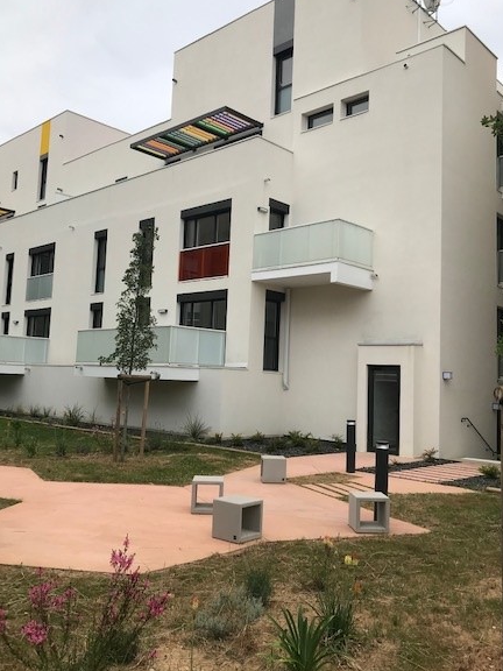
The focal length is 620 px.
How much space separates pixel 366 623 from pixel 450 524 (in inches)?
161

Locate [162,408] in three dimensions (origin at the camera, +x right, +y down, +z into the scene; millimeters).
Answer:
(-2782, 2271, 19531)

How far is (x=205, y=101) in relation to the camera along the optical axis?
24.6 meters

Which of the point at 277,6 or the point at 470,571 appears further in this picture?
the point at 277,6

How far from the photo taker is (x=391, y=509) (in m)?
9.29

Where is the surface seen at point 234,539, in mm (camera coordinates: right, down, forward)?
(-192, 2323, 7138)

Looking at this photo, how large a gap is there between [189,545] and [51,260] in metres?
23.1

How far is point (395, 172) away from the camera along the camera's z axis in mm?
17821

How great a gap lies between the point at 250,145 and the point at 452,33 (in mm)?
6894

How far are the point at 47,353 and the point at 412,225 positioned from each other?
16488mm

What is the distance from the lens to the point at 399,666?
13.4 feet

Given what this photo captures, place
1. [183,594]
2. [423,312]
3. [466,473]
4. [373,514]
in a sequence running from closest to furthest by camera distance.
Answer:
[183,594]
[373,514]
[466,473]
[423,312]

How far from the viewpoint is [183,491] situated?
410 inches

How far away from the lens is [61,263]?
87.5ft

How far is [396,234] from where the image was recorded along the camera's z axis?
17675 mm

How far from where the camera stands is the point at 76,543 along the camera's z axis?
6904 millimetres

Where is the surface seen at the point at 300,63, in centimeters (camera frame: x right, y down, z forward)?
(169, -928, 2103)

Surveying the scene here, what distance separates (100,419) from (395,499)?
14.0m

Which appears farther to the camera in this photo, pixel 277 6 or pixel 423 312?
pixel 277 6

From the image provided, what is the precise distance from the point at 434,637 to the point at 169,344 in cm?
1415

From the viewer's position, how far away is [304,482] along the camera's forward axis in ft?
38.4

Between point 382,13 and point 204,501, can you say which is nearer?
point 204,501

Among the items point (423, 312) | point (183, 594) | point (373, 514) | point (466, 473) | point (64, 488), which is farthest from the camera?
point (423, 312)
